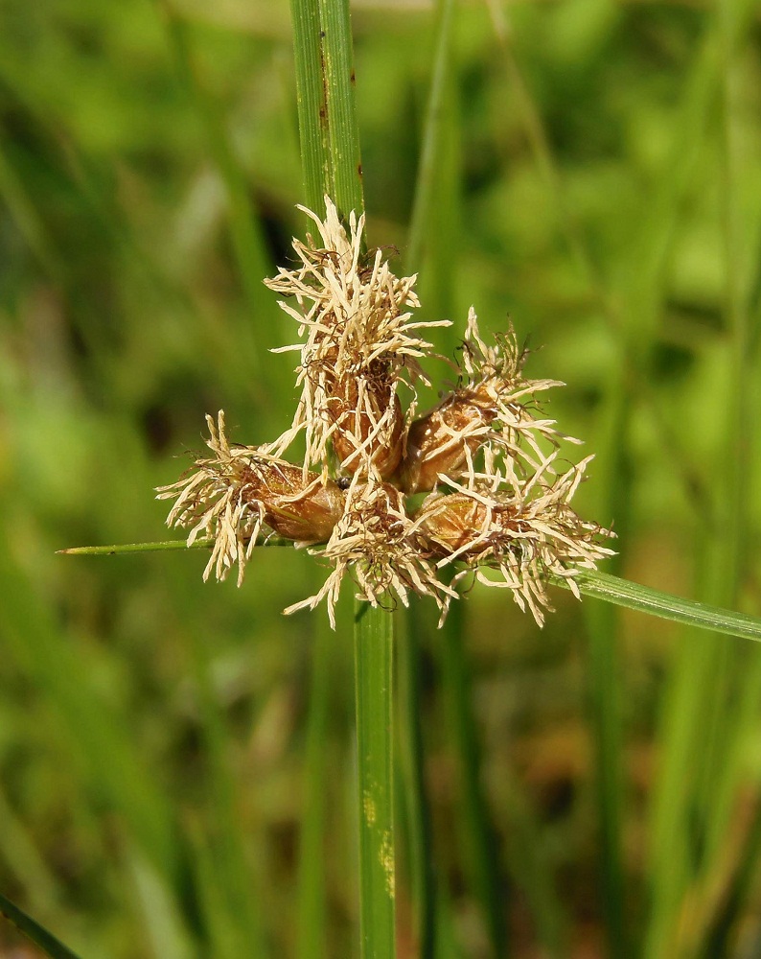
I want to know how far the narrow green leaf at x=154, y=548 is from the camera. (Unit: inches) That's 3.9 inches.
Kindly provide the distance between the narrow green leaf at x=154, y=548 and the inflorescence at x=392, y=451. (Unit: inches) roughly 0.8 inches
In this picture, how far from the camera is the inflorescence at x=392, y=451? (Unit: inches) It's about 4.3 inches away.
Could you estimate how far point x=205, y=510 is from the camera? (Unit: inches) Somewhere near 4.5 inches.
